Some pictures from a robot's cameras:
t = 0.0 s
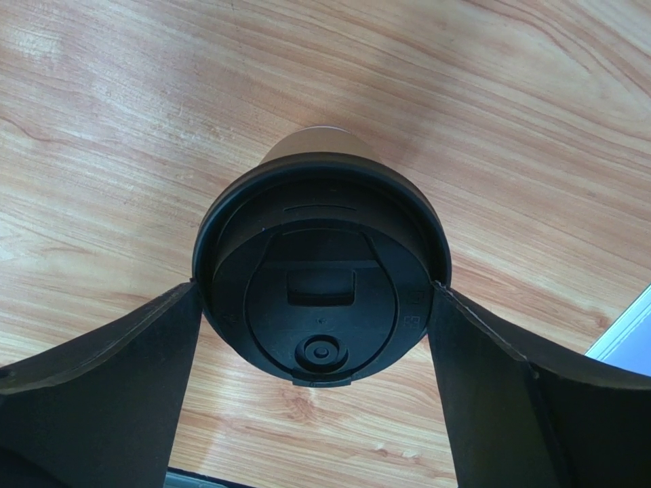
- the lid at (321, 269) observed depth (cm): 13.2
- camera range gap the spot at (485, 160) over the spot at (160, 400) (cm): 11.6
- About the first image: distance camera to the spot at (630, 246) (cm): 25.2
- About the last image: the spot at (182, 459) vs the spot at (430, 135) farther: spot at (182, 459)
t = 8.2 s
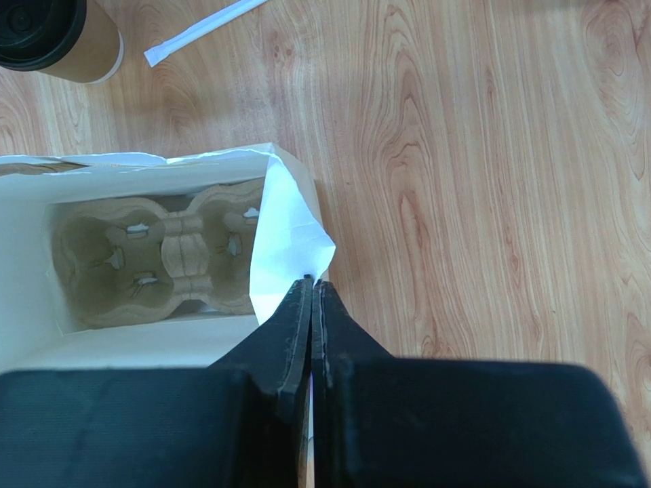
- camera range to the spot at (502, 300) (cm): 38.6
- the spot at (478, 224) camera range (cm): 38.1
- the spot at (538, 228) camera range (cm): 38.0
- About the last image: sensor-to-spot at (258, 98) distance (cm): 37.7
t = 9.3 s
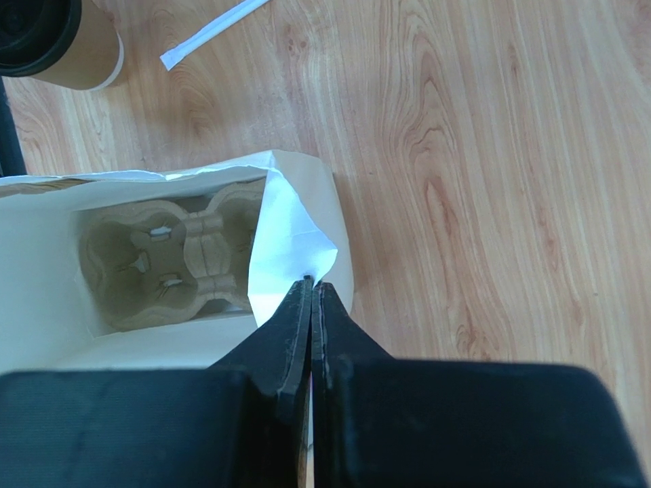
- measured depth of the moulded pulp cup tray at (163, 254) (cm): 36.8
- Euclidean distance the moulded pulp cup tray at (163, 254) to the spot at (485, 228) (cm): 27.3
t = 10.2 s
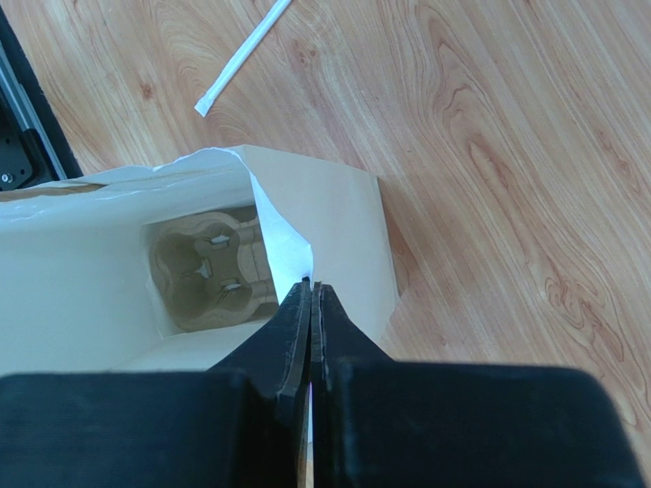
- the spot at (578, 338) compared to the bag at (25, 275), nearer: bag at (25, 275)
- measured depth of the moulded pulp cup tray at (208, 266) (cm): 39.1
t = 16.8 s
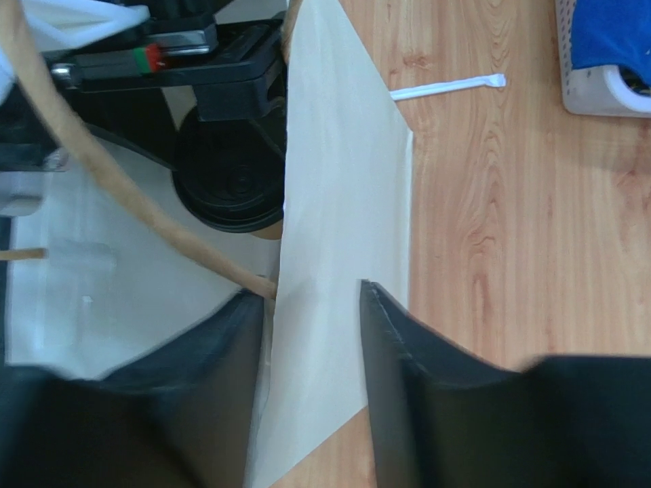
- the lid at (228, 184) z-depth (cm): 24.0
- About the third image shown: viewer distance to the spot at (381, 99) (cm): 36.7
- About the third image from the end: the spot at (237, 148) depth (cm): 38.1
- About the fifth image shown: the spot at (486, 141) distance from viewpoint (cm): 48.1
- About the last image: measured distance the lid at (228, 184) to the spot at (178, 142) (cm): 4.2
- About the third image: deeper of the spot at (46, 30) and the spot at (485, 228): spot at (485, 228)
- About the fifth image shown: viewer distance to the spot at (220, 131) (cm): 24.7
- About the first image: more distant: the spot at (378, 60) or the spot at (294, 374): spot at (378, 60)
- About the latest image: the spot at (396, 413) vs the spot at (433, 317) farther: spot at (433, 317)
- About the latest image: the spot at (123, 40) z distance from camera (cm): 12.1
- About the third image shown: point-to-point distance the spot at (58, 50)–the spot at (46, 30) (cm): 1.3
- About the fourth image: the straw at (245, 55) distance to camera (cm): 40.2
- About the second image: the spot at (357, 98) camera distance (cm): 37.5
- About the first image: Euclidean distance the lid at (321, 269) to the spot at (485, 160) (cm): 13.5
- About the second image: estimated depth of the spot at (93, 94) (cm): 38.0
